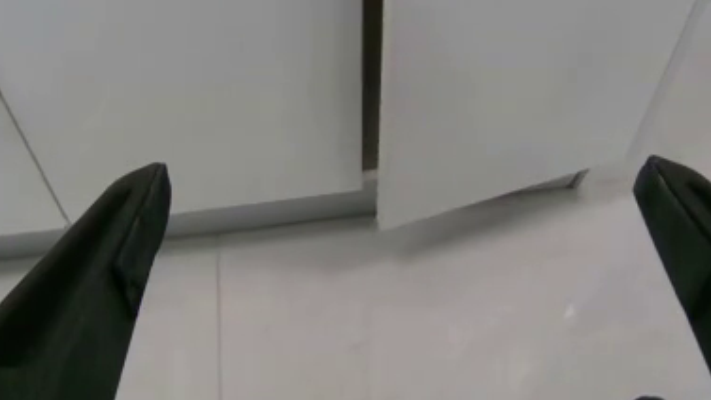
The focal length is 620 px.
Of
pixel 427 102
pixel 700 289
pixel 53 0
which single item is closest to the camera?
pixel 700 289

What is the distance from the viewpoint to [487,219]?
94.7cm

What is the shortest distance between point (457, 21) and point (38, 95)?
0.453m

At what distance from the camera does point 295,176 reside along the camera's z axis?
802 mm

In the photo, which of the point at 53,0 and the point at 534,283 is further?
the point at 534,283

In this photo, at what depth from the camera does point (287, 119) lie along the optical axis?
2.413 feet

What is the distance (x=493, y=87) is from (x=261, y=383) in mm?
465

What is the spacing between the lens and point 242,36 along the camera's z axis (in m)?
0.649

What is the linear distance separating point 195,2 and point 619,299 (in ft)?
2.193

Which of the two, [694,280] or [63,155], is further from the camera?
[63,155]

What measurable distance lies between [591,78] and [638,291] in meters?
0.317

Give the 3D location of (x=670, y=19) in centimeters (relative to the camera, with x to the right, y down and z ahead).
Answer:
(36.8, -21.0, 71.5)

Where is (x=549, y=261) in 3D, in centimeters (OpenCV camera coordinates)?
(28.5, 9.1, 89.4)

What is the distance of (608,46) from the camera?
727 mm

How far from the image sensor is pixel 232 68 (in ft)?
2.212

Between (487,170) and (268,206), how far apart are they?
1.040 ft

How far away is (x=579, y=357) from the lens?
791 mm

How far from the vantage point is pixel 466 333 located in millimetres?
816

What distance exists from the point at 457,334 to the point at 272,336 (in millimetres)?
246

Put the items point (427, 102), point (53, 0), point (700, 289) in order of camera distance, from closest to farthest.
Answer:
point (700, 289)
point (53, 0)
point (427, 102)

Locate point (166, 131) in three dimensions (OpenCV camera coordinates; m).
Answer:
(-0.217, -0.078, 0.717)

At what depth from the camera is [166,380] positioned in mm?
771

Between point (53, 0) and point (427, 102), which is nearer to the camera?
point (53, 0)
